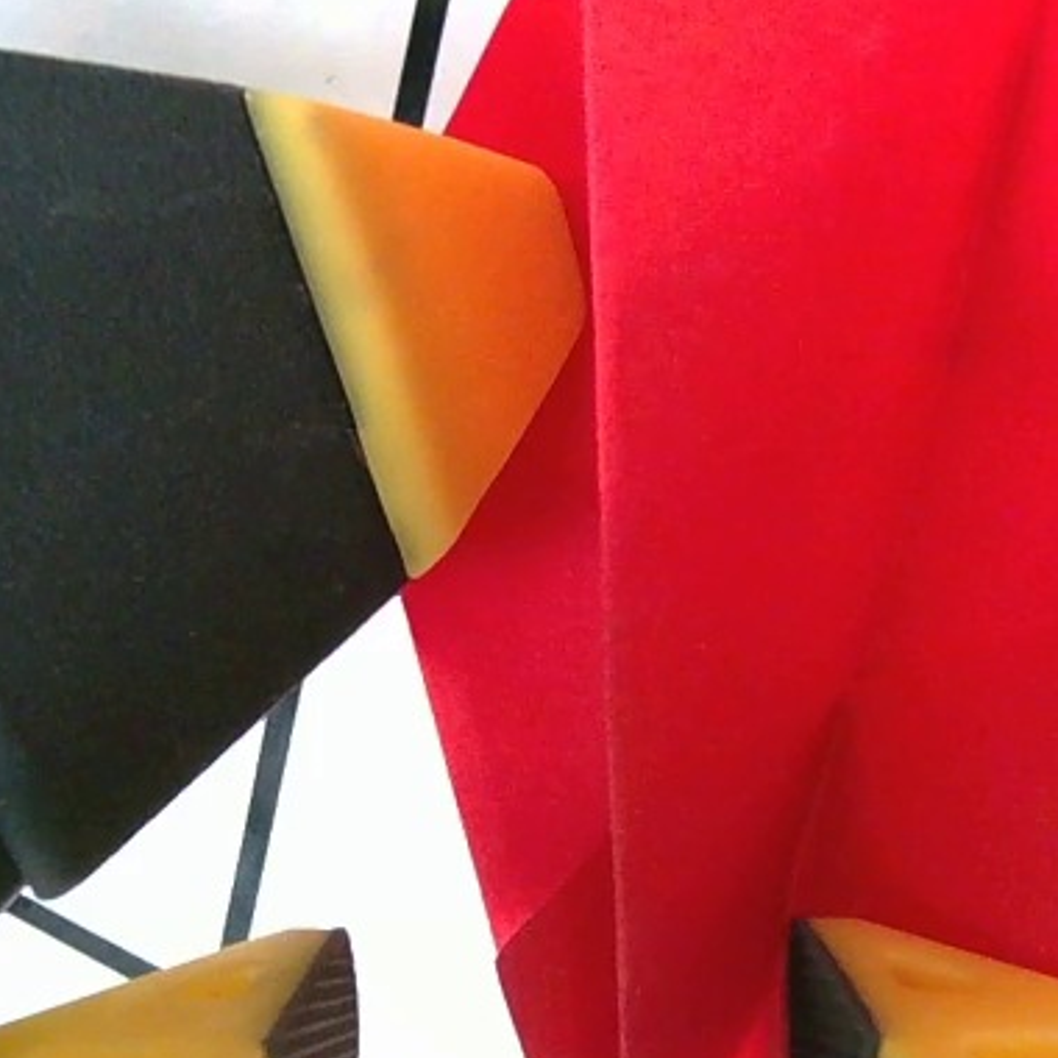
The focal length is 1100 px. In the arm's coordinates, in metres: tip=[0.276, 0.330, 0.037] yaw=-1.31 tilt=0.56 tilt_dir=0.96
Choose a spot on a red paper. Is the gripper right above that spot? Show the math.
Red paper: pixel (964, 508)
Where the gripper would land: (646, 899)
Offset right in the picture ≈ 0.031 m
Offset up in the picture ≈ 0.039 m
Picture right, in the arm's axes = (cos(yaw), sin(yaw)) = (cos(-1.31), sin(-1.31)) = (0.258, -0.966)
Picture up, in the arm's axes = (-sin(yaw), cos(yaw)) = (0.966, 0.258)
Move = offset right × picture right + offset up × picture up = 0.031 × (0.258, -0.966) + 0.039 × (0.966, 0.258) = (0.046, -0.020) m
Goal = tip + move = (0.276, 0.330) + (0.046, -0.020) = (0.322, 0.310) m
Distance to move = √(0.046² + (-0.020)²) = 0.050 m
Lined up (within 0.02 m)? 0.050 ≥ 0.02, so no
